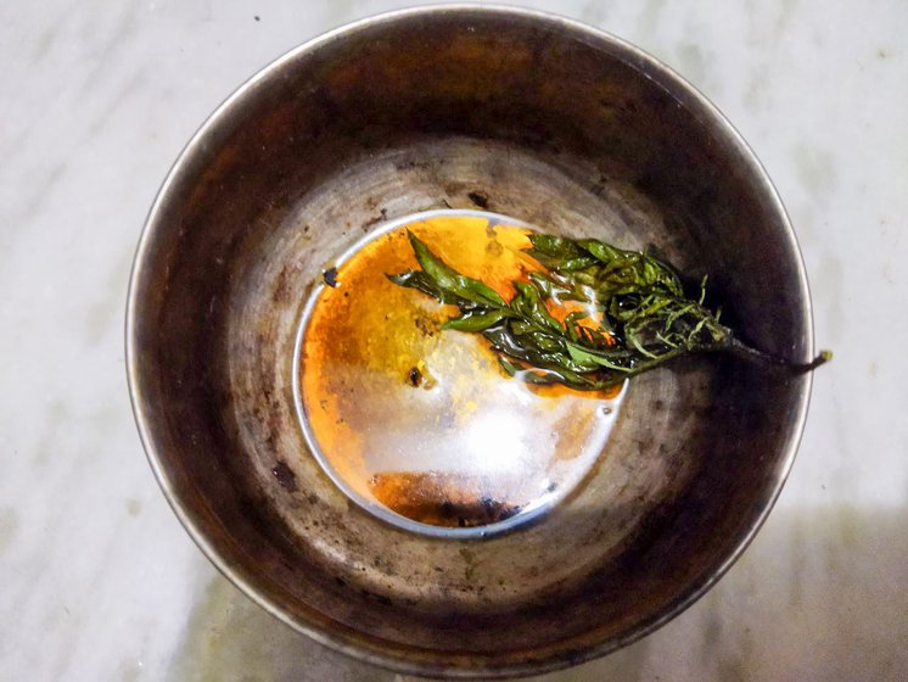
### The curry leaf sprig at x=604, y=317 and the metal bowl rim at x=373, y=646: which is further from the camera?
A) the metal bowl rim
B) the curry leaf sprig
B

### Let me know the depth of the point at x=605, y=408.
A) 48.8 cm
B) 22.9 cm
B

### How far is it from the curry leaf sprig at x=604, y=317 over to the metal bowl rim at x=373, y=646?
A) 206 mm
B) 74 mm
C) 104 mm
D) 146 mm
C

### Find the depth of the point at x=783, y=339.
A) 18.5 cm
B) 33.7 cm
A

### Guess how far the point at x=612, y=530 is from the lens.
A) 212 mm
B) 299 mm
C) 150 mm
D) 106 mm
A

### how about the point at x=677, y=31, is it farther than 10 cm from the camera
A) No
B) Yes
B

